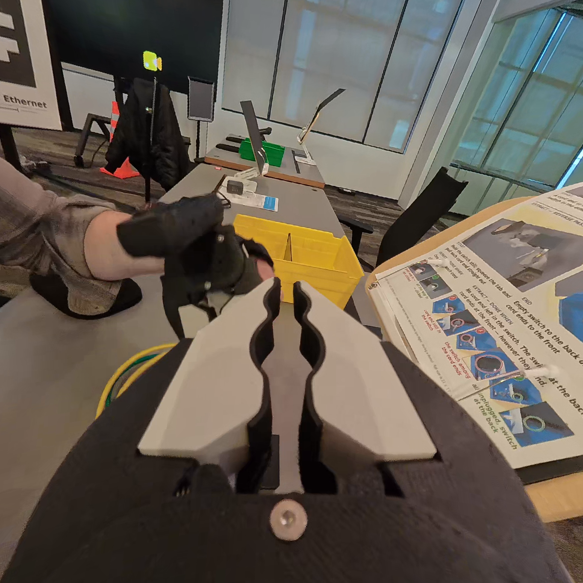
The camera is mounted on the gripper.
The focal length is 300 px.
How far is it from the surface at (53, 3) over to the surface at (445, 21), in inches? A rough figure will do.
Straight line: 180 inches.
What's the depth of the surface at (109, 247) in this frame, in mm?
It's roughly 399 millimetres from the lens.
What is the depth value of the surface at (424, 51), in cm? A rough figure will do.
The camera is 456 centimetres from the surface at (424, 51).
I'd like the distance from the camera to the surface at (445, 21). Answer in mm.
The surface at (445, 21) sits about 4403 millimetres away.
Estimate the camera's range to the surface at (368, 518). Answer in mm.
That's 47 millimetres.
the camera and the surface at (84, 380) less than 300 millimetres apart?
No.
